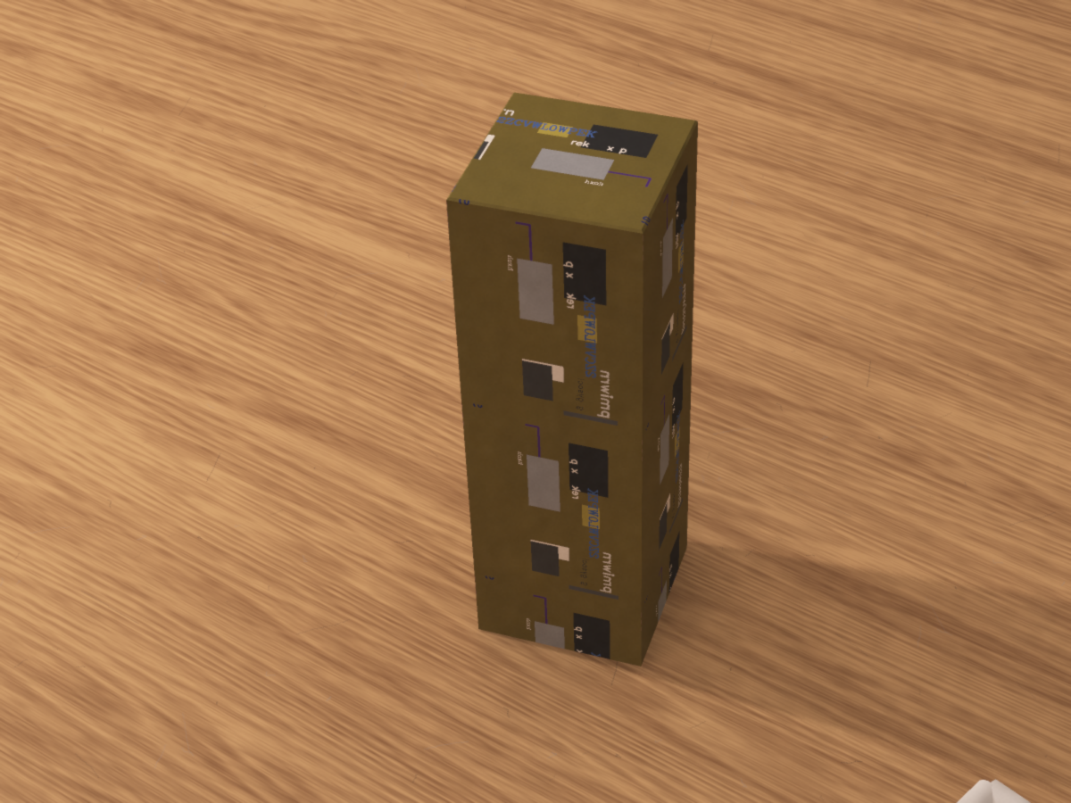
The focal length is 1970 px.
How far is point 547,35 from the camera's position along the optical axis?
1.124 metres

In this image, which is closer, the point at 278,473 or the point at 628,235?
the point at 628,235

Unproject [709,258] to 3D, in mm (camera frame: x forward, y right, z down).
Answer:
(960, 85, -70)

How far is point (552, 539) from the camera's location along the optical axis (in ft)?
2.406

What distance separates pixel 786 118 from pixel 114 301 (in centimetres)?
36.7

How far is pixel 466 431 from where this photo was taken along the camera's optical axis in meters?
0.711

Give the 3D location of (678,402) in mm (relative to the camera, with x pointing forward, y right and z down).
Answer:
(736, 54, 1)

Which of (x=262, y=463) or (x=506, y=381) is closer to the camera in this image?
(x=506, y=381)

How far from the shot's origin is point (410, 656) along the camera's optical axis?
30.42 inches

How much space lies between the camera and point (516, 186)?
648 millimetres

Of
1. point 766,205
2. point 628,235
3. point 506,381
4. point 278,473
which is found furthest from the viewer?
point 766,205

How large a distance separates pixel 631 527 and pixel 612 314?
0.321 ft

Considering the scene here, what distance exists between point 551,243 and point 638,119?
0.064 metres

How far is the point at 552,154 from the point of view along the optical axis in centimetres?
66.1

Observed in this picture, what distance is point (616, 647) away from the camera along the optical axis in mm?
761

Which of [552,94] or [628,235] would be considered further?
[552,94]

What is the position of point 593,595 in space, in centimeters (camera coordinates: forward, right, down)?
(74.6, 2.2, 7.4)

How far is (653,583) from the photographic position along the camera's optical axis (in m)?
0.756

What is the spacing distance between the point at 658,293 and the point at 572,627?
160 millimetres

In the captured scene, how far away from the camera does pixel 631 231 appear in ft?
2.061

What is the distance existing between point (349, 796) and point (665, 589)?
15.1 centimetres

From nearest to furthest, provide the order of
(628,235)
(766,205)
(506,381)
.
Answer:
(628,235)
(506,381)
(766,205)

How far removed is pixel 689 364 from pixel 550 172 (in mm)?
121
